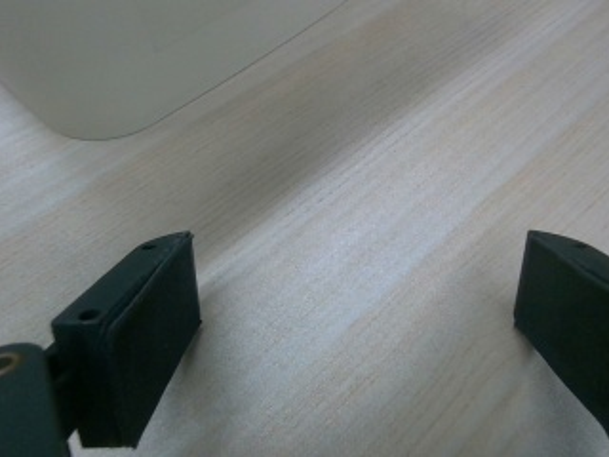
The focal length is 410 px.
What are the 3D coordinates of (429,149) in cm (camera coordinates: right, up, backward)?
(4.0, 2.5, -12.9)

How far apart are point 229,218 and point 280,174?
0.021m

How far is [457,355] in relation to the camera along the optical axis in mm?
98

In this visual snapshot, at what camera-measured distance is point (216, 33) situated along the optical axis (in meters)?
0.124

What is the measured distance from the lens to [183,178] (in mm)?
126

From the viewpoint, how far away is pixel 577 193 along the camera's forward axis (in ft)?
0.392

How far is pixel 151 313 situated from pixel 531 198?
4.25 inches

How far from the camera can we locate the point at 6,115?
141mm

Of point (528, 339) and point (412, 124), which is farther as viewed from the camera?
point (412, 124)

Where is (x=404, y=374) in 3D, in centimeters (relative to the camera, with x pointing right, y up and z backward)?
(2.4, -3.5, -9.7)

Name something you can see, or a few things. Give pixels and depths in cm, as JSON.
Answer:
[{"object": "bin", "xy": [105, 58], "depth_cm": 11.0}]

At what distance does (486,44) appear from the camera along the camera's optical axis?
0.501ft

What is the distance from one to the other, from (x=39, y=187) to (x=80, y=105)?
2.8 cm

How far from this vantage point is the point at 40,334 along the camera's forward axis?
10.5 centimetres

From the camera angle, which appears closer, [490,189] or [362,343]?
[362,343]

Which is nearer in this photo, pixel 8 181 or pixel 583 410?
pixel 583 410

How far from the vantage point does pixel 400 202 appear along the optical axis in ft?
0.394
